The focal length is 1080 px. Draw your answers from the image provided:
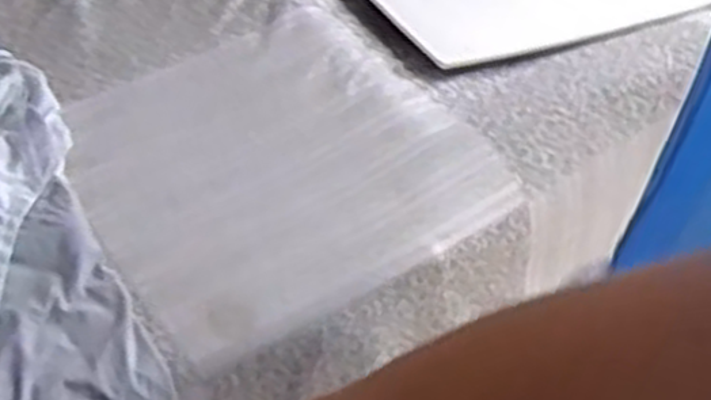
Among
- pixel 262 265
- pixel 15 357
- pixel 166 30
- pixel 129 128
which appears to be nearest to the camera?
pixel 15 357

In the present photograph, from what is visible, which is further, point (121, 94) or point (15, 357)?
point (121, 94)

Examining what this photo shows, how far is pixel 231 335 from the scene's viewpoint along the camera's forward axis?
2.327 ft

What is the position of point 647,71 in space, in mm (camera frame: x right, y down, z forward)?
(252, -111, 924)

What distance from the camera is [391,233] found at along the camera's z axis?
0.767 m

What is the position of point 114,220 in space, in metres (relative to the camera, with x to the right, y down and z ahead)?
(-0.167, 0.014, 0.758)

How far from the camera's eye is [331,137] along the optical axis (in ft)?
2.731

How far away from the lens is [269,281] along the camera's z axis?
0.739 meters

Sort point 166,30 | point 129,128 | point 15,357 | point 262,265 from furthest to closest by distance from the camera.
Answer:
point 166,30 > point 129,128 > point 262,265 > point 15,357

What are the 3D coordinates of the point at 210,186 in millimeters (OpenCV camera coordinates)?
(-105, -10, 796)

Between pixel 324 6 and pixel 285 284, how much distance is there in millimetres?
322

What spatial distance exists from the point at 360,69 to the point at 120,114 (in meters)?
0.198

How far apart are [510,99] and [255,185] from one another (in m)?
0.229

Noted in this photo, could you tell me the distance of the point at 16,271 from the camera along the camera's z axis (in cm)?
70.0

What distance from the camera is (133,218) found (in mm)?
764

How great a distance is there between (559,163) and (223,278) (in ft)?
0.944

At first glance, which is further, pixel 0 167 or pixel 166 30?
pixel 166 30

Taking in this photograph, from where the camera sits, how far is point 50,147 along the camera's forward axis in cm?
78.7

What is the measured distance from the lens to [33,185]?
754 mm

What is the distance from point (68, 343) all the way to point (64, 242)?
77 millimetres

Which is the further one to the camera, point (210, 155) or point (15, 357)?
point (210, 155)

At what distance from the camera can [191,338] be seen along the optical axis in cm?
70.1

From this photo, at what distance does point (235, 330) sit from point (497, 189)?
0.736 ft
